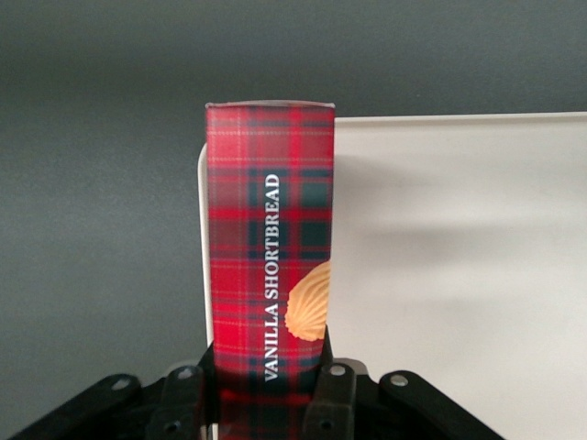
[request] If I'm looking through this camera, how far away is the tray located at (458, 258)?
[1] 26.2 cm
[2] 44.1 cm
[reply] [1]
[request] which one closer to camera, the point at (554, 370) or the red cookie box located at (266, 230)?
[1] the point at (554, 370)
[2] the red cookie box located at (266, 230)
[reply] [2]
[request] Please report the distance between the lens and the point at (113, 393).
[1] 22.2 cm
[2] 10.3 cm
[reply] [2]
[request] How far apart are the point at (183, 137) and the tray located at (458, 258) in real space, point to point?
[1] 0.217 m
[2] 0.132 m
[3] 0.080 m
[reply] [1]
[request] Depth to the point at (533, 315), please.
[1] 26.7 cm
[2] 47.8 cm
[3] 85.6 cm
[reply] [1]
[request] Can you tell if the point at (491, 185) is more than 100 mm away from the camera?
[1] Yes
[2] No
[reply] [1]
